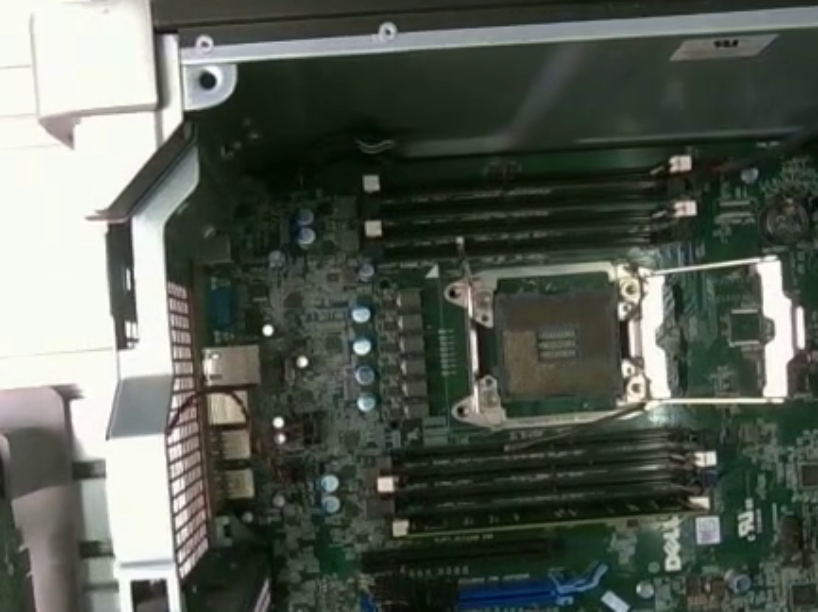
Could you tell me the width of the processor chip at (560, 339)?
2.2in
